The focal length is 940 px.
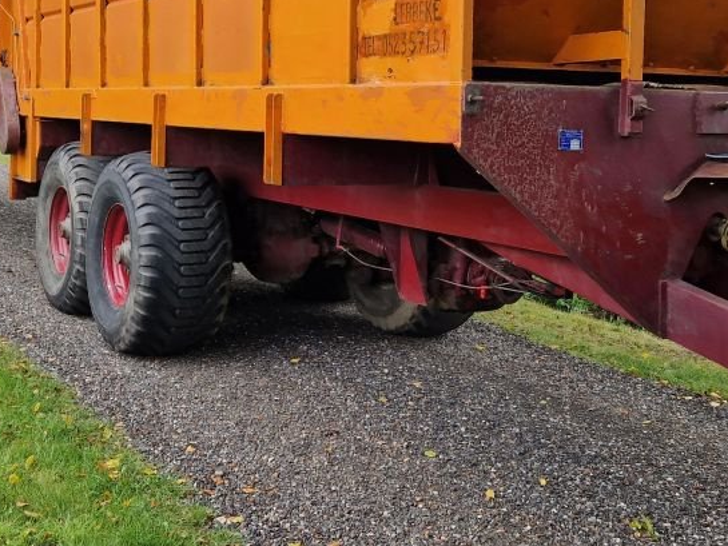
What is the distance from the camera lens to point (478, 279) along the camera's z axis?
4044 millimetres

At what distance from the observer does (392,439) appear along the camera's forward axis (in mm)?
4437

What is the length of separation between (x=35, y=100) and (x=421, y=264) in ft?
14.3

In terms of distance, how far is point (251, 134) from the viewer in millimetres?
4820

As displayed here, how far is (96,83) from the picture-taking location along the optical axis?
19.8 ft

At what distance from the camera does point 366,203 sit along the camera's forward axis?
4.12 m

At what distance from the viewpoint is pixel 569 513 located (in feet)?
12.3

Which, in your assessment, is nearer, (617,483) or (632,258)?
(632,258)

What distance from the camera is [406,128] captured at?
3.04 metres

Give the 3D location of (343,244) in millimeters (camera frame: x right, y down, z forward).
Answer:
(-106, -157, 4896)

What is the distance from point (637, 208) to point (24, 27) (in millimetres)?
5977

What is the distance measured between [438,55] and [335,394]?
8.19 ft

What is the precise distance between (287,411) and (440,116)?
2297 millimetres

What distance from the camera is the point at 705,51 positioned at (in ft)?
11.7

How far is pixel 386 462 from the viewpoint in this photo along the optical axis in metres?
4.19

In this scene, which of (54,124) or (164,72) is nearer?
(164,72)

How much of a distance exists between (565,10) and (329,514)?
6.76 feet

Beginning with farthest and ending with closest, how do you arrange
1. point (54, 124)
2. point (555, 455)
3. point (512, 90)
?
point (54, 124) → point (555, 455) → point (512, 90)

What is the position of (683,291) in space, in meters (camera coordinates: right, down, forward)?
(0.99, 0.05, 2.96)

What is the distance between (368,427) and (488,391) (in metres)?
0.85

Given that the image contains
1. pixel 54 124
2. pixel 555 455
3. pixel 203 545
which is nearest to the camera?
pixel 203 545

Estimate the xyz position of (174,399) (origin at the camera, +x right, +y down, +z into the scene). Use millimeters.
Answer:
(-974, 632, 4921)
